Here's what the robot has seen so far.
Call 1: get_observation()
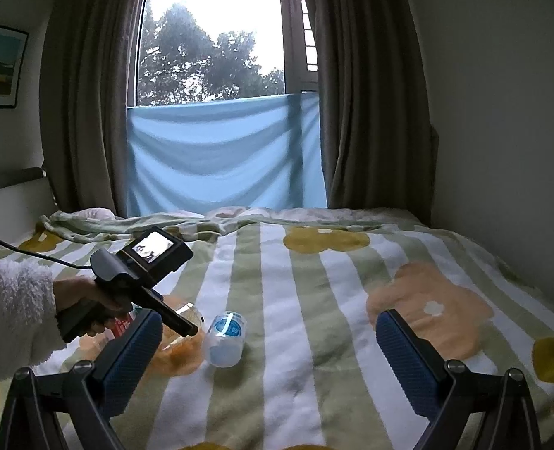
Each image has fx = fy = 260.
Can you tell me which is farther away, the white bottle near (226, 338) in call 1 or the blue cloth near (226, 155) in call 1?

The farther one is the blue cloth.

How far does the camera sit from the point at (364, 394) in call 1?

Close to 27cm.

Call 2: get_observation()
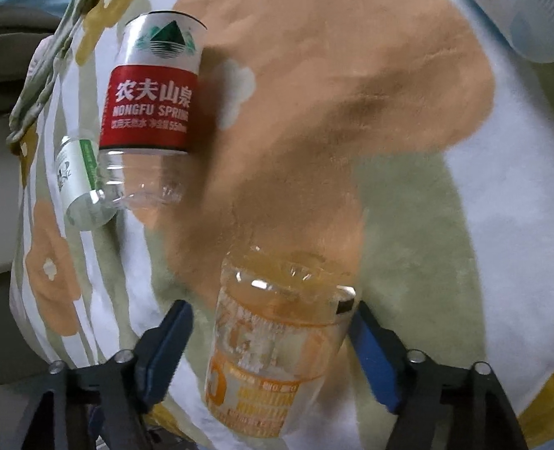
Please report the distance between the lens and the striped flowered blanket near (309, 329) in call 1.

40cm from the camera.

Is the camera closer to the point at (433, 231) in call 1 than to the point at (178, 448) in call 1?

No.

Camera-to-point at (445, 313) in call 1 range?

39cm or so.

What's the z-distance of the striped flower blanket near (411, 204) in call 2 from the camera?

Estimated at 9cm.

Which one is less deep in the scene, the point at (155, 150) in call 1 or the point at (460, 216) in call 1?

The closer one is the point at (460, 216) in call 1.

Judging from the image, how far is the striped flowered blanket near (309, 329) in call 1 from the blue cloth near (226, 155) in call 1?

approx 104cm

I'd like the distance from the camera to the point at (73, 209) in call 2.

About 19cm from the camera.

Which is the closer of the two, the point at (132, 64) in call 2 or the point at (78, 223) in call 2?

The nearer one is the point at (132, 64) in call 2.

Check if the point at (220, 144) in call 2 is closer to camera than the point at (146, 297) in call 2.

Yes.

